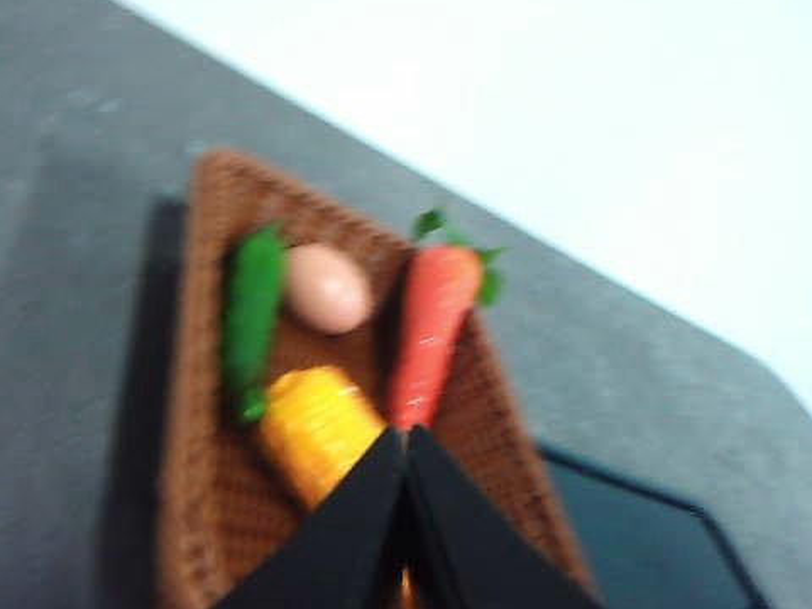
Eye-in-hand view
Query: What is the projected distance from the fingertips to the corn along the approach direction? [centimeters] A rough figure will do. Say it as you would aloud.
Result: Seventeen centimetres.
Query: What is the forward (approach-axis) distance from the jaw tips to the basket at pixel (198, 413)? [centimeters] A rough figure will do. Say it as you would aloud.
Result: Thirteen centimetres.
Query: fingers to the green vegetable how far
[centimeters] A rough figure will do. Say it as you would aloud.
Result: Twenty-eight centimetres.
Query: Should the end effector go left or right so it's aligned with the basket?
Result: Left.
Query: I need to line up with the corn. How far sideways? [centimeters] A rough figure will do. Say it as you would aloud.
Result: Four centimetres left.
